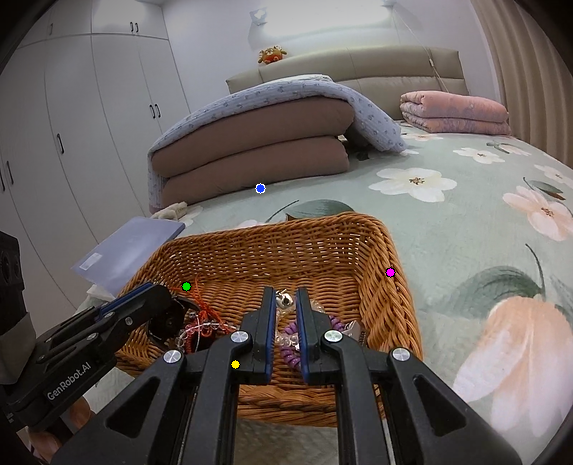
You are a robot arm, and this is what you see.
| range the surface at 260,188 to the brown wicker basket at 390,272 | 19 inches. |
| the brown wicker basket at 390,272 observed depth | 6 inches. |
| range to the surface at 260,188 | 23 inches. |
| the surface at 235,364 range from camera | 3 inches. |
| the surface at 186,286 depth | 11 inches. |
